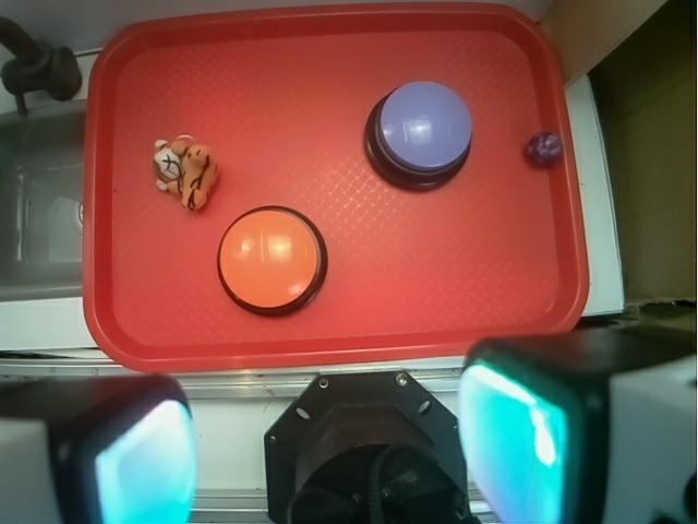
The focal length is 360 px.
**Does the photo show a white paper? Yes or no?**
no

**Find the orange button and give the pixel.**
(272, 258)

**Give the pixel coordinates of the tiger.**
(187, 171)

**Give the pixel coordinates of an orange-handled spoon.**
can't see any orange-handled spoon

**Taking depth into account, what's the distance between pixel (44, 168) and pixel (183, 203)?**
15.6cm

